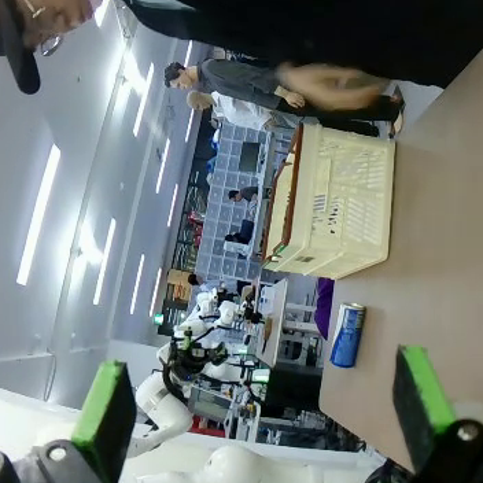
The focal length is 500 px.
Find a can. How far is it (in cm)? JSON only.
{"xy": [349, 336], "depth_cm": 94.1}
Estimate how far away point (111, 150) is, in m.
4.229
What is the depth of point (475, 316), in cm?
51.9
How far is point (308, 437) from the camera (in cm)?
325.8
